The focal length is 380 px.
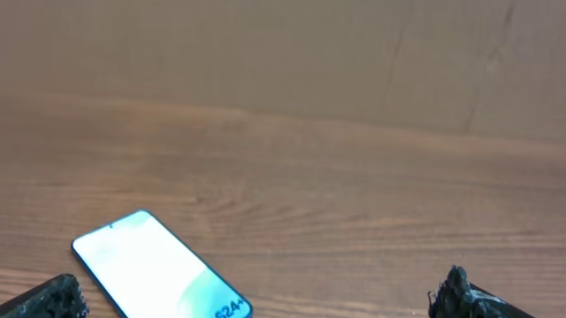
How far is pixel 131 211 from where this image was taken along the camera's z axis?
0.366m

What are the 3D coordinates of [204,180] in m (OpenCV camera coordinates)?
(-0.091, 0.025, 0.428)

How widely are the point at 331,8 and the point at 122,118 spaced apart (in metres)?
0.345

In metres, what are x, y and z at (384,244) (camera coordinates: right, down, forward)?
(0.098, 0.083, 0.366)

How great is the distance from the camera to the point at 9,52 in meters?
0.577

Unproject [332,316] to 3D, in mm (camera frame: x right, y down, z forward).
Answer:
(38, 121, 289)

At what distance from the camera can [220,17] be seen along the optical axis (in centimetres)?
55.4

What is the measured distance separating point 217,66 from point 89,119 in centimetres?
20.6

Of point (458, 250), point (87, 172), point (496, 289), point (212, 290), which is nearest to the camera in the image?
point (212, 290)

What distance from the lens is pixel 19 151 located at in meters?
0.438

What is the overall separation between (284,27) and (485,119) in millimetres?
362

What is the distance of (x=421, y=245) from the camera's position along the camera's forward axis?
1.218ft

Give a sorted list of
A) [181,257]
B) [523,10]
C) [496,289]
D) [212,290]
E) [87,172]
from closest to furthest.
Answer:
[212,290]
[181,257]
[496,289]
[87,172]
[523,10]

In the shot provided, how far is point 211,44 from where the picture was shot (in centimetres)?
57.2

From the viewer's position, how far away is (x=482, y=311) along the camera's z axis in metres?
0.082

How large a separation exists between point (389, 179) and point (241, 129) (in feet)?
0.716

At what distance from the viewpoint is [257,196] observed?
1.354 ft

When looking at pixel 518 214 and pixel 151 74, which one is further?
pixel 151 74

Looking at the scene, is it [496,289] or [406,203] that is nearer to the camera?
[496,289]

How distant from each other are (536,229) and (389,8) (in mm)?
345

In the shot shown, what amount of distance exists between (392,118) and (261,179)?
0.954ft

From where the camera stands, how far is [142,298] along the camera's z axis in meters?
0.270

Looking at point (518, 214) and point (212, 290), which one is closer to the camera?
point (212, 290)
